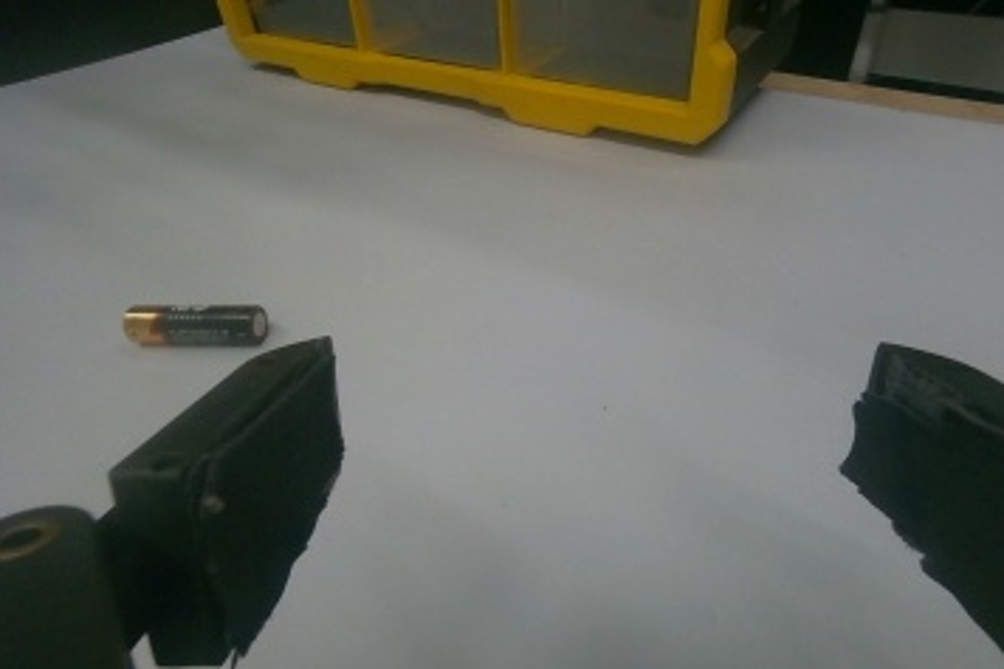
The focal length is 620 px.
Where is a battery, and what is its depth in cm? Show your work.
Location: (159, 326)
Opposite edges: (125, 326), (266, 326)
Size in the image = 266 - 125 = 141 px
Physical size ≈ 5.0 cm
Depth = focal length × physical size / size in the image = 620 × 5.0 / 141 = 22.0 cm
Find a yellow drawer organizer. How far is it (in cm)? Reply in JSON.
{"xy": [582, 63], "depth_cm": 33.9}
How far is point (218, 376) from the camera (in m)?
0.21
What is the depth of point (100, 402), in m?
0.21
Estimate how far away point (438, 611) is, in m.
0.15
